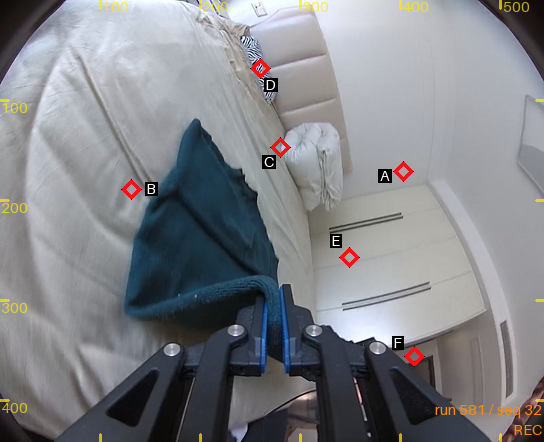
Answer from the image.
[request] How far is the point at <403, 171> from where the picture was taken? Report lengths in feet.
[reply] 7.7 ft
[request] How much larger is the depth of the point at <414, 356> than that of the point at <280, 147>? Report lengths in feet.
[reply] 2.8 ft
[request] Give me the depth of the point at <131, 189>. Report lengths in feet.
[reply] 0.5 ft
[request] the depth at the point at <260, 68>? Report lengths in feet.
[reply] 3.9 ft
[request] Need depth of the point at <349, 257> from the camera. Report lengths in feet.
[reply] 7.6 ft
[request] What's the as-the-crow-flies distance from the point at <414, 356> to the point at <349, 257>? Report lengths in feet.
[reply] 6.8 ft
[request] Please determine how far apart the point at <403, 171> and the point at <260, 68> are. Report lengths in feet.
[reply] 7.4 ft
